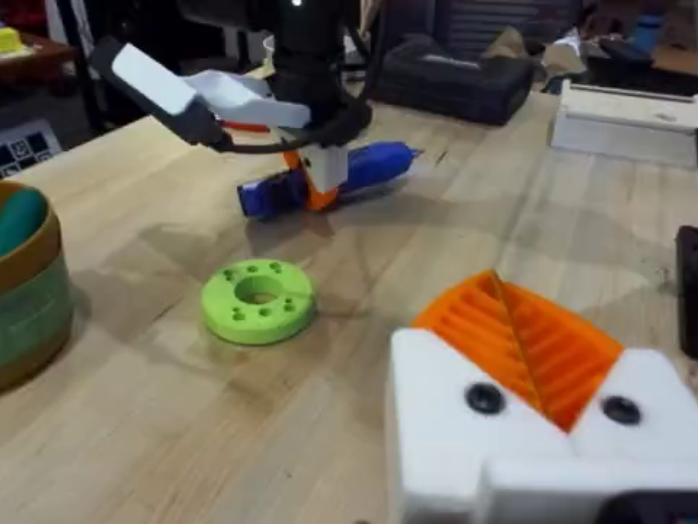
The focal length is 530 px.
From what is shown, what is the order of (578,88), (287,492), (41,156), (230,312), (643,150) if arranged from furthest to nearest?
(41,156) > (578,88) > (643,150) > (230,312) > (287,492)

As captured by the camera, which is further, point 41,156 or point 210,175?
point 41,156

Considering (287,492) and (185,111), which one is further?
(185,111)

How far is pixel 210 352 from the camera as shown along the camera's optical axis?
397 mm

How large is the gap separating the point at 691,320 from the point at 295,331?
320 mm

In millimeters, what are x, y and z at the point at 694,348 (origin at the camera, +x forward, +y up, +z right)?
(400, -67, 267)

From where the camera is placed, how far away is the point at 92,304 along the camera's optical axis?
439 millimetres

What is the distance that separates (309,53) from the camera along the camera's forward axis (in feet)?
1.313

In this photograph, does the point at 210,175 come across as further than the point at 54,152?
No

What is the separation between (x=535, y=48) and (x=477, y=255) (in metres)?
1.223

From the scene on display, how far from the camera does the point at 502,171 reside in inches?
25.90

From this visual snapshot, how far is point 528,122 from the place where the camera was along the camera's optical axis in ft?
2.614

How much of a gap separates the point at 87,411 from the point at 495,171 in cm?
51.3

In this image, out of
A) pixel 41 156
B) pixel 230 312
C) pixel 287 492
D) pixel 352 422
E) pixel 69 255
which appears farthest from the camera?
pixel 41 156

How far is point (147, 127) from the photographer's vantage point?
0.748 meters

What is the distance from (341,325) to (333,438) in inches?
4.19

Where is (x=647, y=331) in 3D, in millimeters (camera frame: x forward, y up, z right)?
(423, -56, 244)

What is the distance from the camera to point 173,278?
469 mm

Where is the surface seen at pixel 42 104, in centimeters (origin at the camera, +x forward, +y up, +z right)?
(187.0, 54.4, -105.5)

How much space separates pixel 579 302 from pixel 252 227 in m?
0.317

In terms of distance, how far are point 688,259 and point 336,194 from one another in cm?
34.7

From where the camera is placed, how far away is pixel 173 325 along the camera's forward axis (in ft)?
1.378

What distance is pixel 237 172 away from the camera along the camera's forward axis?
0.639 metres
